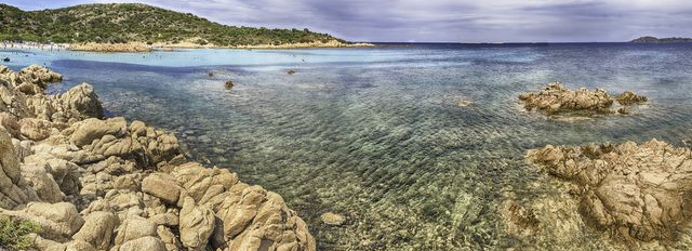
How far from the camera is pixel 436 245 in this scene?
15.5 m

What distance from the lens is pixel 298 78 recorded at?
6522 cm

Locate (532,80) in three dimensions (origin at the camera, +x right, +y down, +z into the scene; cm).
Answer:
(3121, -752, 6492)

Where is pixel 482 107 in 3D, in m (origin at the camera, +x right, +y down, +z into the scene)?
(14.10, -1.86, 40.34)

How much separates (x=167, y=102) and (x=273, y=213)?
30.9 meters

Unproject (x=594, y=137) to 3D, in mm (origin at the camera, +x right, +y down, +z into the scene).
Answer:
(18240, 895, 28491)

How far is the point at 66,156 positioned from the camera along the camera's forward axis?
56.2 feet

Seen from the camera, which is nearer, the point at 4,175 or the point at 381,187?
the point at 4,175

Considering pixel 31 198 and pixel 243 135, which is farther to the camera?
pixel 243 135

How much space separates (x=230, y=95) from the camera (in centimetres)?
4601

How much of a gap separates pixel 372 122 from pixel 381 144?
668cm

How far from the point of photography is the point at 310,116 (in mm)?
35845

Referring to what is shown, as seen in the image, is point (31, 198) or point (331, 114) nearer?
point (31, 198)

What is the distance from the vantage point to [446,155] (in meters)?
24.6

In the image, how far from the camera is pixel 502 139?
28.1 metres

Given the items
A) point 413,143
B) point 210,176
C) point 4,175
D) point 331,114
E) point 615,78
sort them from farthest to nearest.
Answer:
point 615,78, point 331,114, point 413,143, point 210,176, point 4,175

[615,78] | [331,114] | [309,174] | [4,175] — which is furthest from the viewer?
[615,78]

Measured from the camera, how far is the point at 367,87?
188 ft

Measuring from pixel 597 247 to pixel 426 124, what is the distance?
18300mm

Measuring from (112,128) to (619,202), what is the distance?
80.2 ft

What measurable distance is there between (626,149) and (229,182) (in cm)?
2198

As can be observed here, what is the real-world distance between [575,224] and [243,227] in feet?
44.8

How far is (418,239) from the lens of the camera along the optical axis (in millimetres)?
15913
